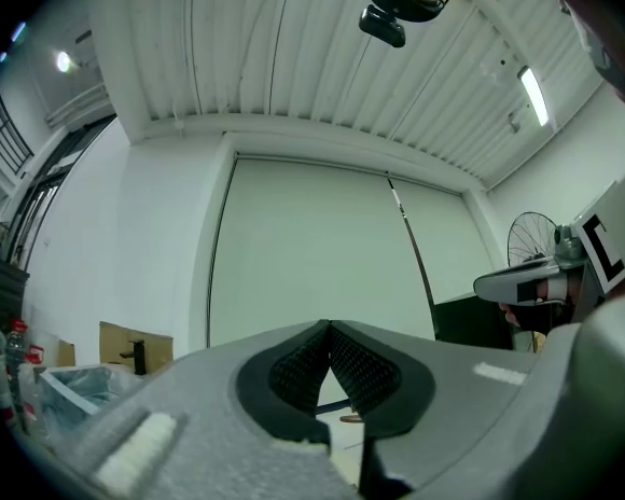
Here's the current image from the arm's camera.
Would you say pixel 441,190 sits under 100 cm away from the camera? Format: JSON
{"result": false}
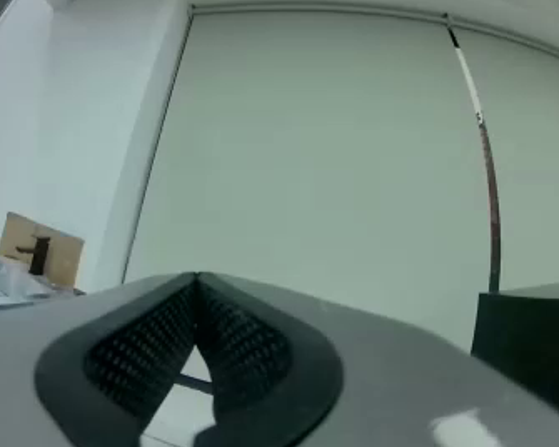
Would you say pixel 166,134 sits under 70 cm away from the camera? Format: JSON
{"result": false}
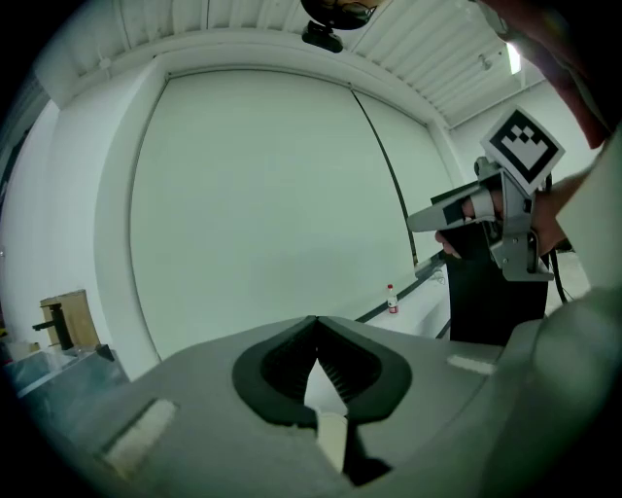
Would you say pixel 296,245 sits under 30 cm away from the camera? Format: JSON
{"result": false}
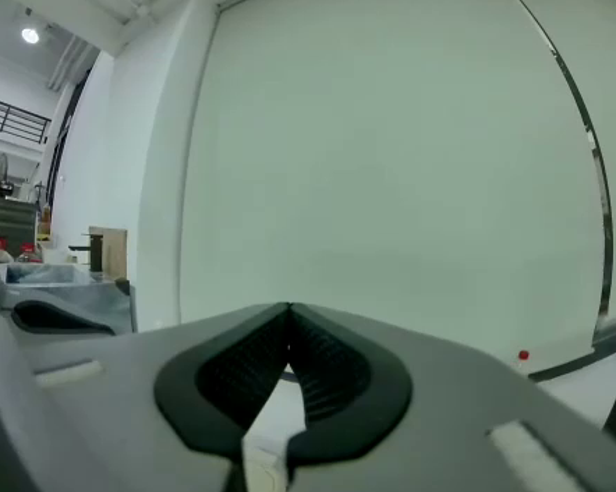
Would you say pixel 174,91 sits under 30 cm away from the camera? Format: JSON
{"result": false}
